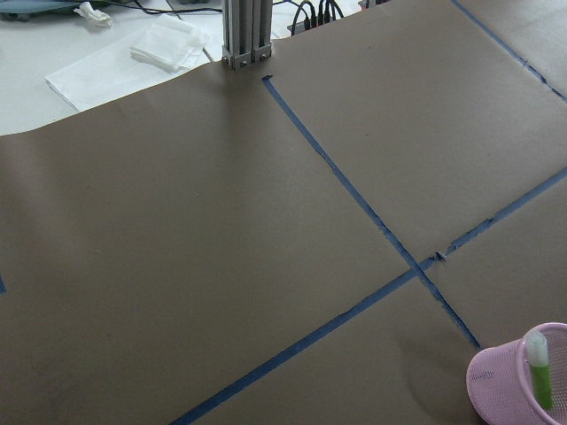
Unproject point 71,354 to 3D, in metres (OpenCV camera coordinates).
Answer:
(-0.209, 0.137, 0.404)

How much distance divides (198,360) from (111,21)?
65.7cm

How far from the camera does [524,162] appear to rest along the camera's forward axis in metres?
0.569

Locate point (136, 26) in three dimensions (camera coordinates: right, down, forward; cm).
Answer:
(-27.5, -35.3, 76.8)

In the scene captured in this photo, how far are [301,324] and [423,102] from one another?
37.8 cm

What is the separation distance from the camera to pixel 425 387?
1.369ft

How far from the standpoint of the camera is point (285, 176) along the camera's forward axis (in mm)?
523

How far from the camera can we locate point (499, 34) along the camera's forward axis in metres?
0.698

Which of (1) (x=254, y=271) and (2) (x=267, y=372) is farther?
(1) (x=254, y=271)

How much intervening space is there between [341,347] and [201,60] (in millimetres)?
558

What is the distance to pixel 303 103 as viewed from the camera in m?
0.585

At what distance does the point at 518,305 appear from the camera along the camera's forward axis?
468 millimetres

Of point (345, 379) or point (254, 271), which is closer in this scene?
point (345, 379)

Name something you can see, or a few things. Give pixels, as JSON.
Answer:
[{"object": "pink mesh pen holder", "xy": [501, 390]}]

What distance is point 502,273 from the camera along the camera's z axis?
486 millimetres

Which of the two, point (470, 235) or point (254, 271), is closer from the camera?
point (254, 271)

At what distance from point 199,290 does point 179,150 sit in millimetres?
190

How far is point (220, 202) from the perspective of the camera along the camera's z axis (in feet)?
1.634
